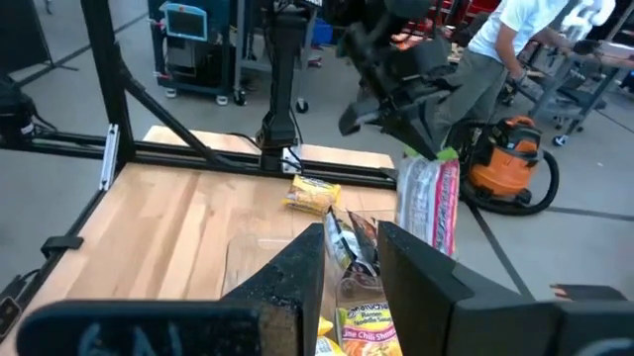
[INFO] width of the yellow packet near (313, 194) in scene: 0.4 ft
[INFO] the yellow packet near (313, 194) depth: 2.6 ft
